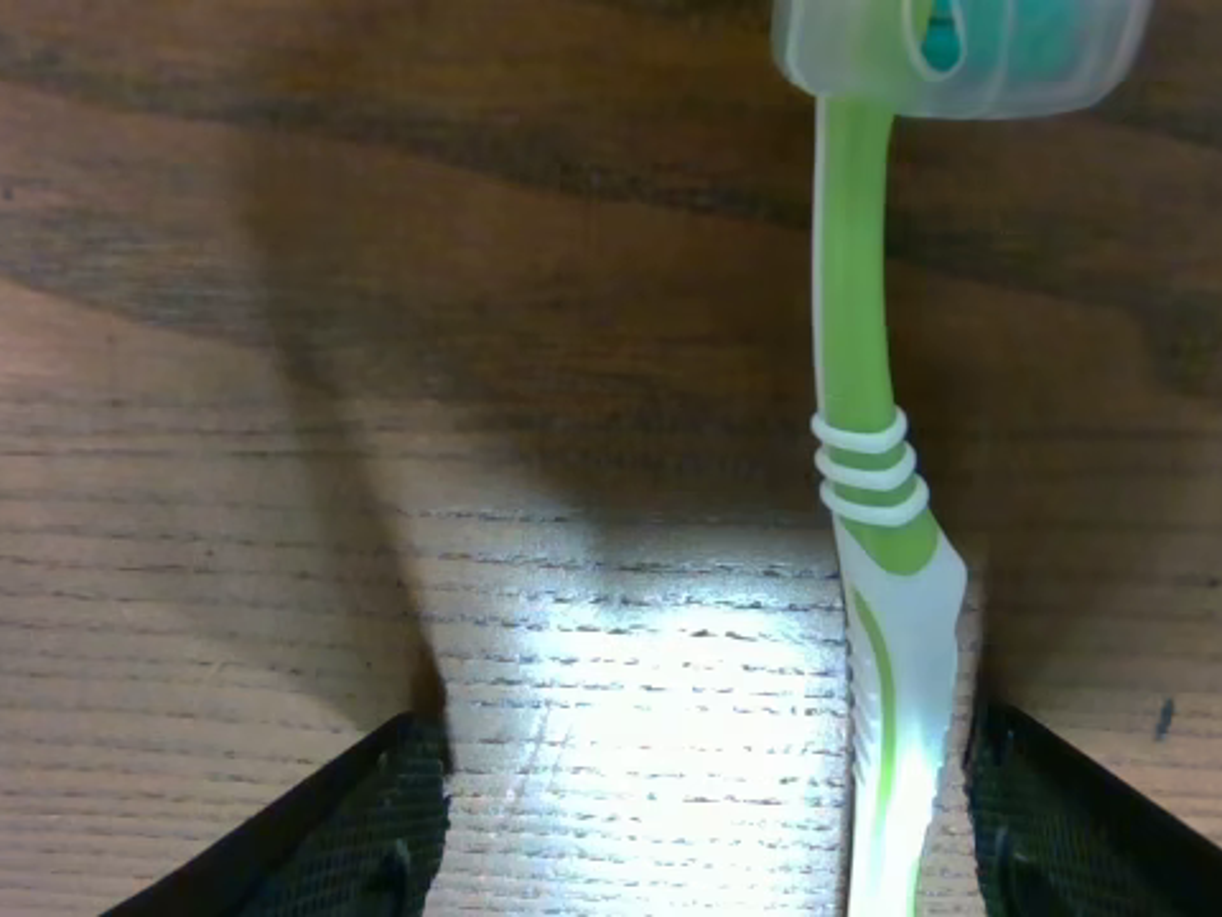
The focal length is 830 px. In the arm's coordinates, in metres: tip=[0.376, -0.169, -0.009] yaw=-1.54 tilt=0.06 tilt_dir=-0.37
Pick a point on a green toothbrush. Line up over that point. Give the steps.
Green toothbrush: at (940, 59)
Spot straight below the gripper: (677, 749)
Error right in the image ≈ 0.019 m
Error up in the image ≈ 0.072 m
Image right, in the arm's axes = (cos(yaw), sin(yaw)) = (cos(-1.54), sin(-1.54)) = (0.031, -1.000)
Image up, in the arm's axes = (-sin(yaw), cos(yaw)) = (1.000, 0.031)
Move = error right * image right + error up * image up = 0.019 * (0.031, -1.000) + 0.072 * (1.000, 0.031) = (0.073, -0.017) m
Target = tip + move = (0.376, -0.169) + (0.073, -0.017) = (0.449, -0.186) m
Distance to move = sqrt(0.073^2 + (-0.017)^2) = 0.075 m
Lined up already (within 0.02 m)? 0.075 >= 0.02, so no
